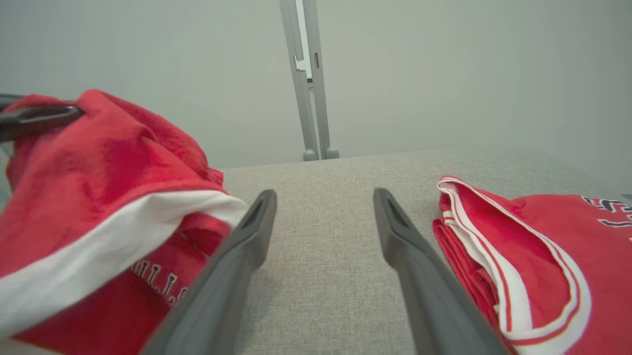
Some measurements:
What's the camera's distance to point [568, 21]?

52.7cm

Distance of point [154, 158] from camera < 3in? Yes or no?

No

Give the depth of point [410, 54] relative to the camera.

59.6cm

